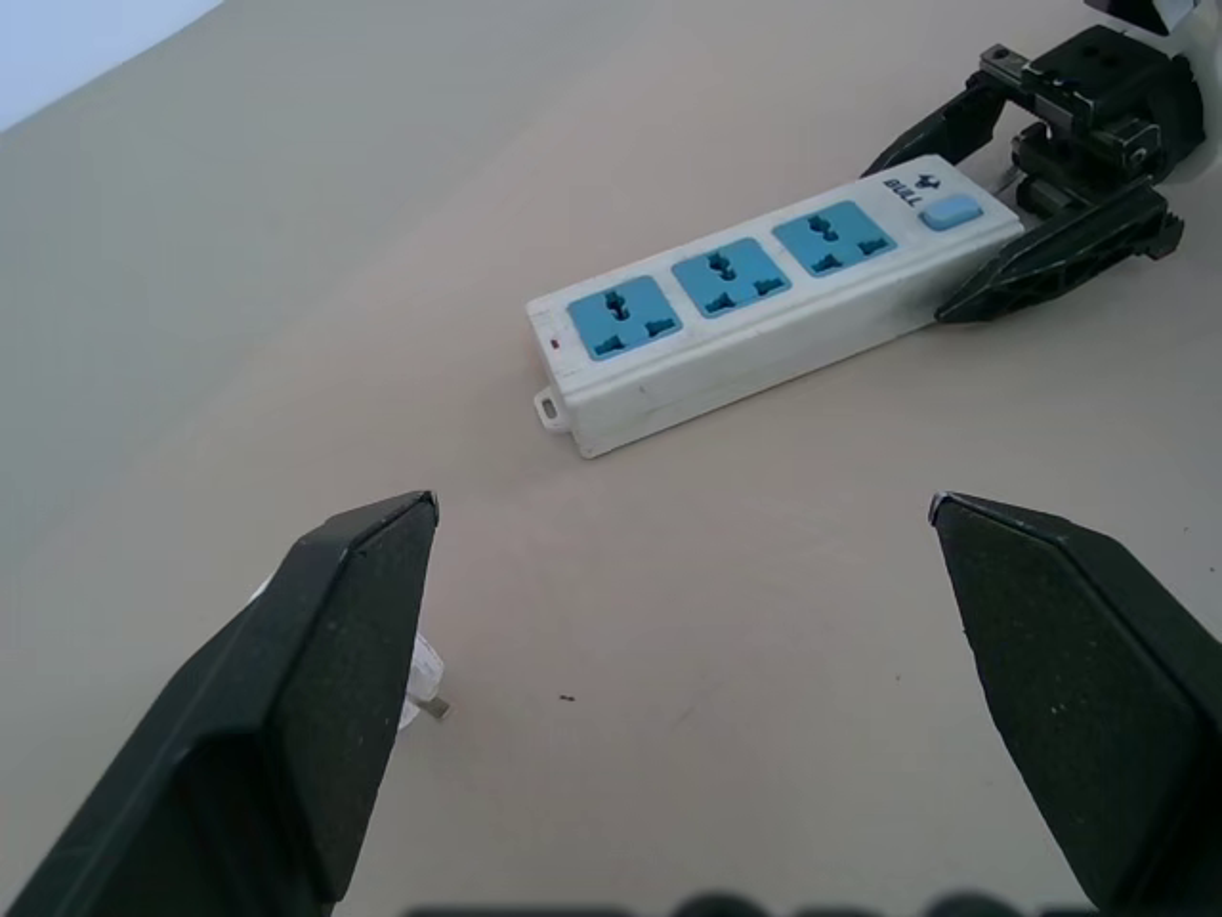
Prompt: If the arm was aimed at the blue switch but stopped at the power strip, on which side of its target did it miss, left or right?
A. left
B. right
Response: A

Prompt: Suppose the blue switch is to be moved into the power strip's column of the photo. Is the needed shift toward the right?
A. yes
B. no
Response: B

